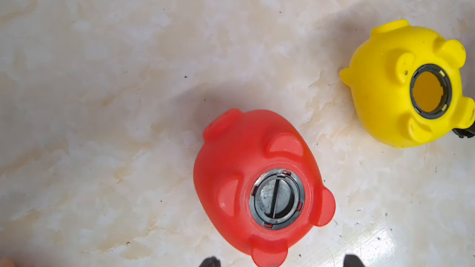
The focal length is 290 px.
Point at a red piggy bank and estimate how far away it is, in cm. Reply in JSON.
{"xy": [264, 195], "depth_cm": 22.6}
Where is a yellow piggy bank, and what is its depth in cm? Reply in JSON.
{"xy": [401, 77], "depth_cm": 24.7}
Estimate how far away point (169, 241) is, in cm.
29.5
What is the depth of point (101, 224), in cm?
28.8
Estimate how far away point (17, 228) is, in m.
0.277
